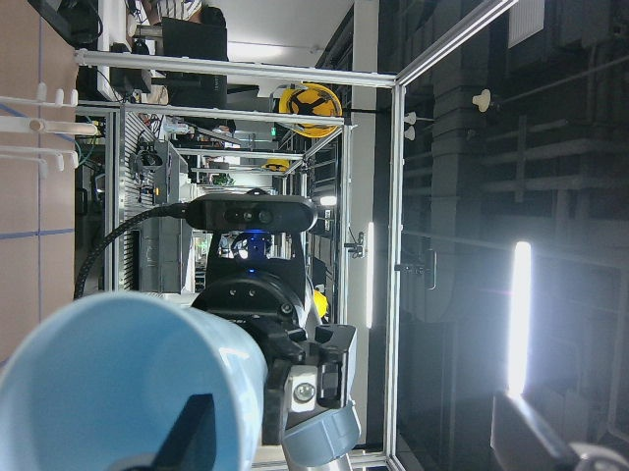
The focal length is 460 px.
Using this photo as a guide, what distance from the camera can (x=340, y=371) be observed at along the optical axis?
223 millimetres

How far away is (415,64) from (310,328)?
1055mm

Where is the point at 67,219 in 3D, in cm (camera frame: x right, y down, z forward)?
(-65.1, -4.0, 117.2)

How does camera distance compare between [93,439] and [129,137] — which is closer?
[93,439]

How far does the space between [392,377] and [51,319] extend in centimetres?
137.8

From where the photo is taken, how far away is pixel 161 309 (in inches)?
6.55

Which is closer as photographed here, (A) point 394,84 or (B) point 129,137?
(A) point 394,84

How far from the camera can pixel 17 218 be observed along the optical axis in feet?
2.96

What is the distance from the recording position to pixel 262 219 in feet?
0.95

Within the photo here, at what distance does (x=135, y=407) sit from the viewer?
18.3 centimetres

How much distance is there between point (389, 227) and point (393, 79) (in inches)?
17.23

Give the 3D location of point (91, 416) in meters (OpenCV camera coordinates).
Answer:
(-0.082, 0.065, 0.164)

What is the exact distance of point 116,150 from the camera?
70.53 inches

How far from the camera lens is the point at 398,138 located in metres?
1.35

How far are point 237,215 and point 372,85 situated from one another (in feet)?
3.92

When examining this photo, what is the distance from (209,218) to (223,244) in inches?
0.86

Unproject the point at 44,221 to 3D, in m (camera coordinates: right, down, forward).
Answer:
(-0.627, -0.031, 1.036)

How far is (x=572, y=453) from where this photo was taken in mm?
102

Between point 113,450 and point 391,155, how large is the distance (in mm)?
1266

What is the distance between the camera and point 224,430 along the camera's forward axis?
0.464 feet

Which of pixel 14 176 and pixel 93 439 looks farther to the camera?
pixel 14 176

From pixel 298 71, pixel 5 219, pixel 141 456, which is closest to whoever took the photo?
pixel 141 456

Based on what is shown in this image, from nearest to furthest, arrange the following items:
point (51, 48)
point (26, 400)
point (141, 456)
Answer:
point (26, 400) < point (141, 456) < point (51, 48)
